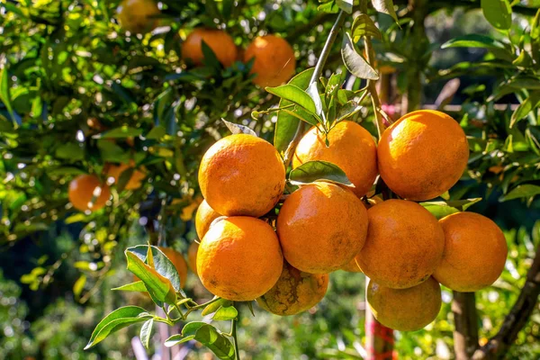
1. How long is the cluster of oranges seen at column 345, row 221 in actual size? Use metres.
0.234 m
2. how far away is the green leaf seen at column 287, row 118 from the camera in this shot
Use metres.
0.673 m
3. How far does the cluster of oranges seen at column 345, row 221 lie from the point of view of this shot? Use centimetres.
61.0 cm
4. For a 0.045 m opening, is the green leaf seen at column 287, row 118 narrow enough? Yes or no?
yes
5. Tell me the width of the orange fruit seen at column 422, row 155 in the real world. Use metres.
0.072 m
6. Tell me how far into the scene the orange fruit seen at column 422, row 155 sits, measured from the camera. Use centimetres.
64.0 cm
